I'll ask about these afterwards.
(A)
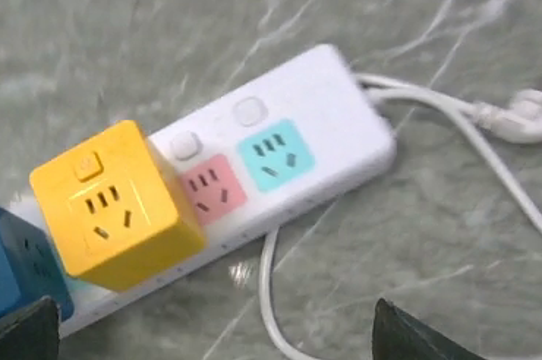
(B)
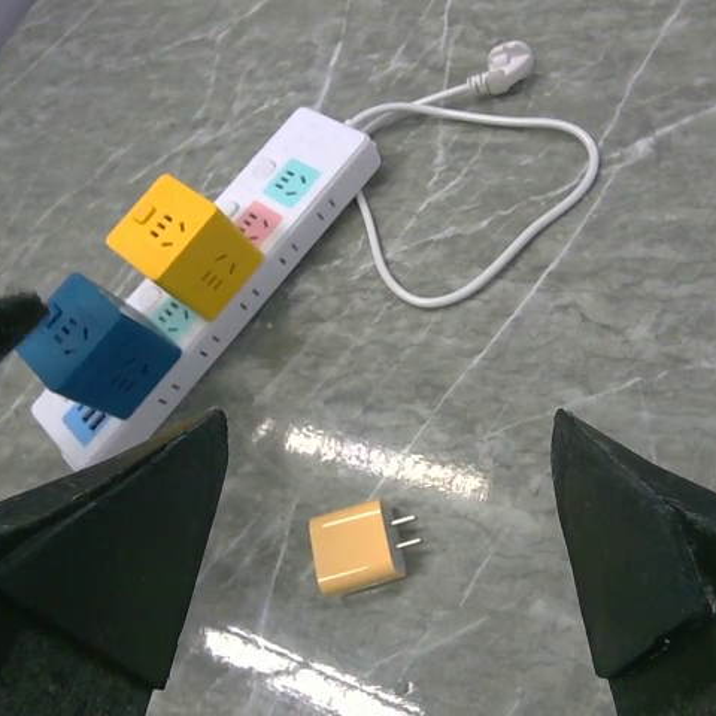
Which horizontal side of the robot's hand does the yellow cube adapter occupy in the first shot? left
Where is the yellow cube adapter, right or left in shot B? left
